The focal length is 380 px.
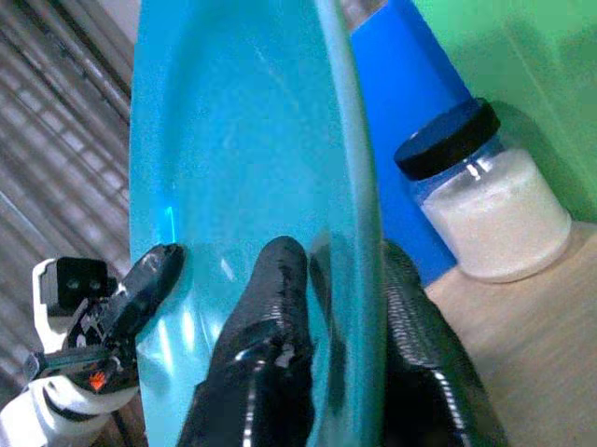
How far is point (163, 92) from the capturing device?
0.179 m

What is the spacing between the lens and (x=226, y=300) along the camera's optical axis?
172 mm

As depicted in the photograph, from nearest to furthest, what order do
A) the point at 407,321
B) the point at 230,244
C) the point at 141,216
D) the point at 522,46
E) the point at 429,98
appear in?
the point at 407,321, the point at 230,244, the point at 141,216, the point at 522,46, the point at 429,98

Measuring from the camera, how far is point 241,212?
152 mm

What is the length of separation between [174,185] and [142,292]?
6.7 centimetres

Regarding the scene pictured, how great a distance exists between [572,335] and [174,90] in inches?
12.12

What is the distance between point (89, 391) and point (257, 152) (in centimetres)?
21.1

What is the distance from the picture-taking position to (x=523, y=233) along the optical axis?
0.332 metres

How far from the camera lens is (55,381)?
0.798 ft

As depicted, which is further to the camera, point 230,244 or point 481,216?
point 481,216

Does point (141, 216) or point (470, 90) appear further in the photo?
point (470, 90)

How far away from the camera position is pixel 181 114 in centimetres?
18.1

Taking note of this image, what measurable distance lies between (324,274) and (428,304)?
31mm

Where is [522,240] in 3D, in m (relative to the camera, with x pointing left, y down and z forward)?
(-0.199, 0.019, 0.334)

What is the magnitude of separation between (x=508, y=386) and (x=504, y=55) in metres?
0.254

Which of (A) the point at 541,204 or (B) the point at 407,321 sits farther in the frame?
(A) the point at 541,204

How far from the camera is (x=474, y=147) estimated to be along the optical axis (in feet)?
1.043

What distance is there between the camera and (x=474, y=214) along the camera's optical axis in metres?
0.338

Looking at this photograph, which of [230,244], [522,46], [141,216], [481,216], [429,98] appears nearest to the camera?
[230,244]

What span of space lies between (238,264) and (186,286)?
74 mm

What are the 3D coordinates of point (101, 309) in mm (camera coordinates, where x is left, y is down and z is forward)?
(131, 60, 250)

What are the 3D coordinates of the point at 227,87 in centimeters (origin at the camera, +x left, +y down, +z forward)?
(2.7, -5.0, 14.3)

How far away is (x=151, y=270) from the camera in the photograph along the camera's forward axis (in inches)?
8.56
